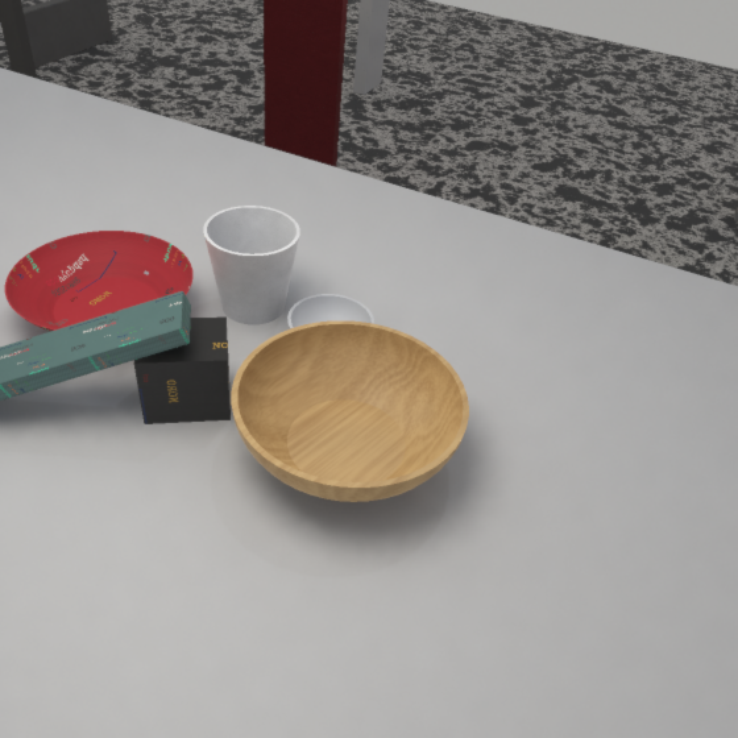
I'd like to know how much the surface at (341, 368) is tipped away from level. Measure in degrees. 46 deg
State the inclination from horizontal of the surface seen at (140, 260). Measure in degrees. 42 deg
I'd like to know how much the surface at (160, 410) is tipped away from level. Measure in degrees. 90 deg
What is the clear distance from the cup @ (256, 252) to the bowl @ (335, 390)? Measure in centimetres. 7.1 cm
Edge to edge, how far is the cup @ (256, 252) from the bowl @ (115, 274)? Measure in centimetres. 1.9 cm
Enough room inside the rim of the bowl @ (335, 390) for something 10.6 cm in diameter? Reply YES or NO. YES
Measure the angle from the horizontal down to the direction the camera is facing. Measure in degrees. 42 deg
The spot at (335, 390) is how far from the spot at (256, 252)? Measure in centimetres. 17.9 cm
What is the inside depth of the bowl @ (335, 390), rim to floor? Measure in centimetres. 5.3 cm
